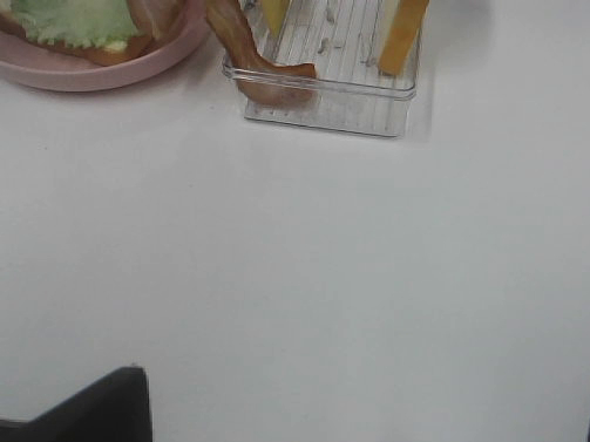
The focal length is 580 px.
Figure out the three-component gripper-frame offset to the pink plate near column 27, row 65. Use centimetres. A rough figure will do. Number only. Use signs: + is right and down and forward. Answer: [-25, -5, 36]
